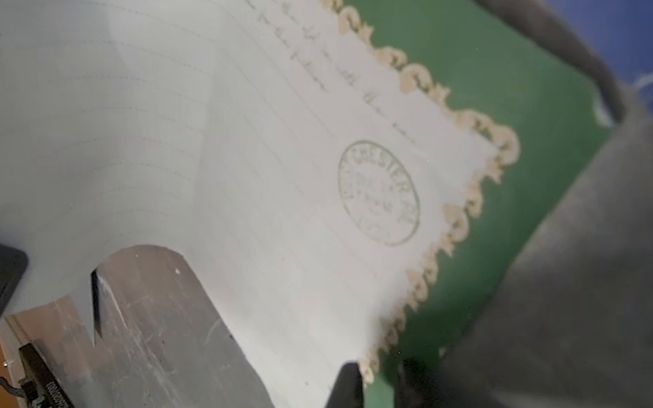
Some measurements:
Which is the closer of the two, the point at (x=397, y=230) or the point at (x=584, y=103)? point at (x=584, y=103)
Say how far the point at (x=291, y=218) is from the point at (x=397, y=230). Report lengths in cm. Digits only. 3.2
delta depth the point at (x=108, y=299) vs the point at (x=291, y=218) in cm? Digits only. 14.3
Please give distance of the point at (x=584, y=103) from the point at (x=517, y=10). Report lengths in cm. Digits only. 1.5
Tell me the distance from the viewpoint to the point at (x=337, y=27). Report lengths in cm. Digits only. 8.2
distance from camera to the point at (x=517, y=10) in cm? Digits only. 5.9
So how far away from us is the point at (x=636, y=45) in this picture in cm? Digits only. 5.0
